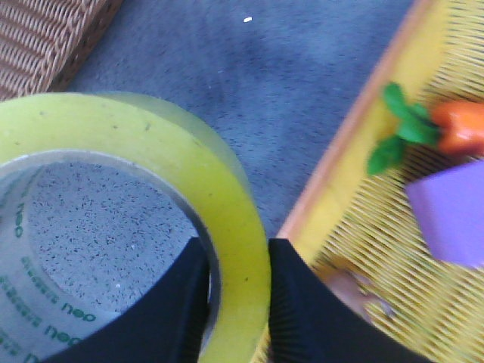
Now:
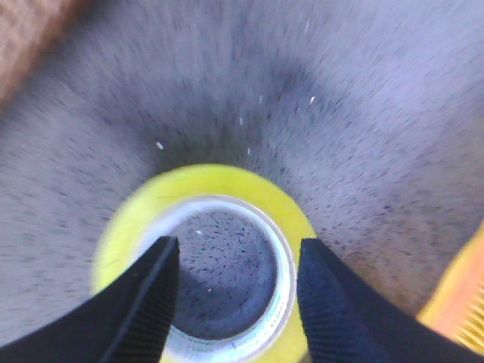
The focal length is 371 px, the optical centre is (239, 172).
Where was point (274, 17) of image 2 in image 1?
[232, 11]
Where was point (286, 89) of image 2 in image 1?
[245, 59]
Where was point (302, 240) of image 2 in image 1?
on the gripper
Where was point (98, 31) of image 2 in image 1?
[117, 38]
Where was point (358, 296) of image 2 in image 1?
on the gripper
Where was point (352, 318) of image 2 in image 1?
on the gripper
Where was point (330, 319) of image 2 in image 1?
on the gripper
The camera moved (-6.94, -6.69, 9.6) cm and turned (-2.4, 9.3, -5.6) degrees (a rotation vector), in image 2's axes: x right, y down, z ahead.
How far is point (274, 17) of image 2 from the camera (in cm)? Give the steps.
Same point in image 1: (232, 11)
Lens distortion: small
Without the rotation = (232, 11) rotated by (2.4, -9.3, 5.6) degrees = (188, -13)
Parallax in x = 188 - 274 = -86 px
Pixels from centre = 188 - 239 = -51 px
Depth = (focal length * move right - pixels from centre * move ahead) / parallax = (371 * (-6.94) - (-51) * 9.6) / (-86) = (-2574.74 - (-489.6)) / (-86) = -2085.14 / (-86) = 24.2 cm
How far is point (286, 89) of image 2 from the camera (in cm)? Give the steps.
Same point in image 1: (245, 59)
Lens distortion: small
Without the rotation = (245, 59) rotated by (2.4, -9.3, 5.6) degrees = (196, 39)
Parallax in x = 196 - 286 = -90 px
Pixels from centre = 196 - 239 = -43 px
Depth = (focal length * move right - pixels from centre * move ahead) / parallax = (371 * (-6.94) - (-43) * 9.6) / (-90) = (-2574.74 - (-412.8)) / (-90) = -2161.94 / (-90) = 24.0 cm
